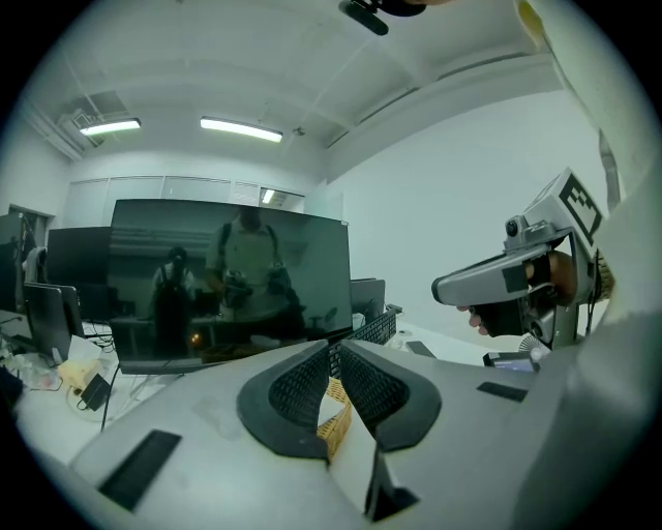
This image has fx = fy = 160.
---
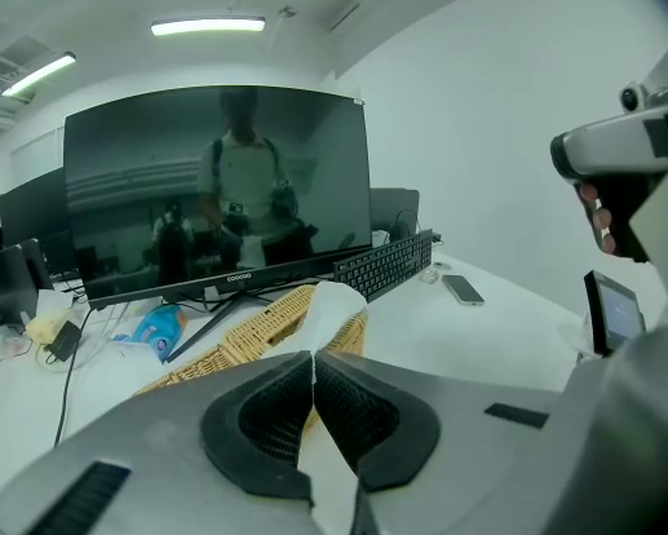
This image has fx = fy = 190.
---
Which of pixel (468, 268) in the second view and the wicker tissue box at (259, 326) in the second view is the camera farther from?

Pixel (468, 268) in the second view

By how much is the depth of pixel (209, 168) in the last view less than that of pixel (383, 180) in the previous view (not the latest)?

1.513 metres

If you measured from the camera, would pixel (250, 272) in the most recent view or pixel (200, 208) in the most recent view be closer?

Pixel (200, 208) in the most recent view

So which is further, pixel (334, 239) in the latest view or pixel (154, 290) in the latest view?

Pixel (334, 239) in the latest view

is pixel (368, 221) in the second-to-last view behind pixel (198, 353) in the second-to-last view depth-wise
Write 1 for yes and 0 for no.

1

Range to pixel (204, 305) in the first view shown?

0.257 metres

